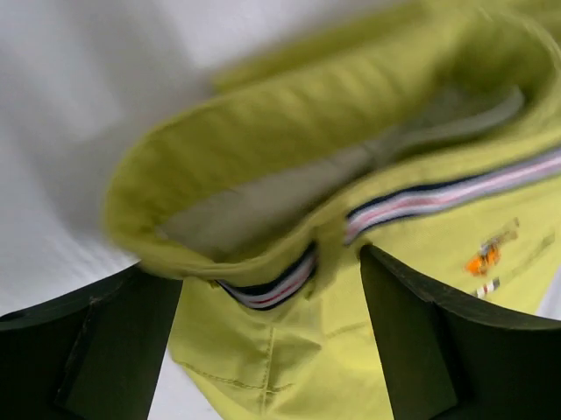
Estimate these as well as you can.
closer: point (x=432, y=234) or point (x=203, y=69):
point (x=203, y=69)
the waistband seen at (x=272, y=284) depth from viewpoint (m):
0.124
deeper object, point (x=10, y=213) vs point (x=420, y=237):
point (x=420, y=237)
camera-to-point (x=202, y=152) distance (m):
0.128
